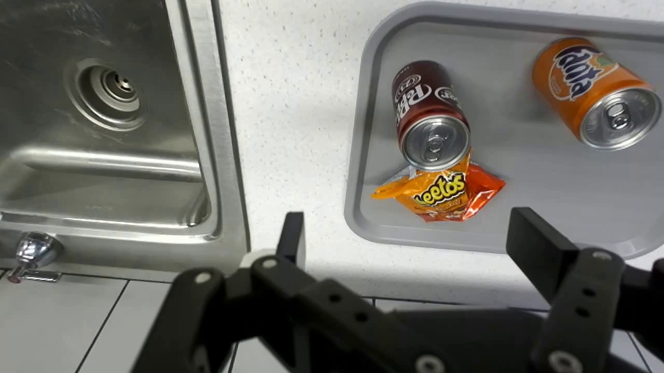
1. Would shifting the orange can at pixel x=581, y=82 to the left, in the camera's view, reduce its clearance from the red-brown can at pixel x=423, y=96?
Yes
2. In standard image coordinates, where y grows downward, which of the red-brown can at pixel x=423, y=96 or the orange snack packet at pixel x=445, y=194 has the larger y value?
The orange snack packet
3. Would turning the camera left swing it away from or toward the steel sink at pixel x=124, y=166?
Toward
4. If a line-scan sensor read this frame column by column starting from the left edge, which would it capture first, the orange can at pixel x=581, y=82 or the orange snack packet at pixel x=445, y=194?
The orange snack packet
